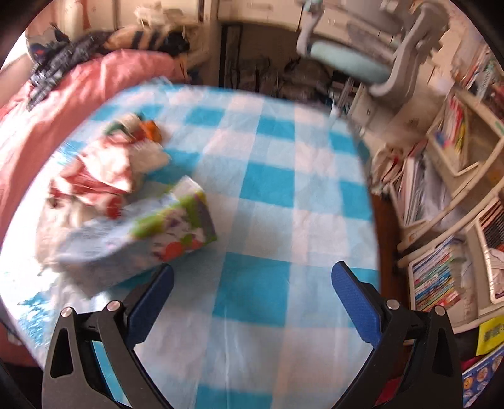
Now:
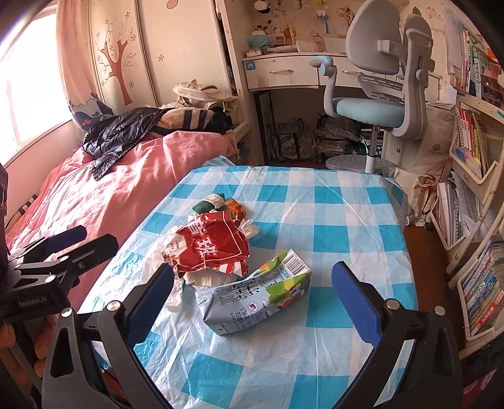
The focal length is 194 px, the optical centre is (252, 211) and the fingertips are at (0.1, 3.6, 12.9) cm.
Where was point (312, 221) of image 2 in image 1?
[247, 156]
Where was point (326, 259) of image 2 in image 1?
[258, 213]
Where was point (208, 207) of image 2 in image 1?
[117, 127]
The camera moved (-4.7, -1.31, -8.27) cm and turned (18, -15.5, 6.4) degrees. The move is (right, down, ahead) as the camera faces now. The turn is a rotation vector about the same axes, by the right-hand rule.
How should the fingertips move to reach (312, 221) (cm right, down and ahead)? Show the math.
In image 1: (247, 156)
Lens distortion: too large to triangulate
Depth by eye ≈ 31.0 cm
Right of the camera ≈ 10.0 cm
Down from the camera ≈ 1.8 cm
Offset = (right, down, depth) − fingertips = (10.0, 1.8, 31.0) − (0.1, 3.6, 12.9) = (9.9, -1.8, 18.1) cm
Between the fingers? no
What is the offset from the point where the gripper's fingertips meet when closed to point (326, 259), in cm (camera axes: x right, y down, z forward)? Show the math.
In image 1: (258, 213)
Lens distortion: too large to triangulate
Depth by eye ≈ 24.9 cm
Right of the camera ≈ 10.4 cm
Down from the camera ≈ 6.7 cm
Offset = (right, down, depth) − fingertips = (10.4, 6.7, 24.9) − (0.1, 3.6, 12.9) = (10.3, 3.1, 12.0) cm
Between the fingers? no
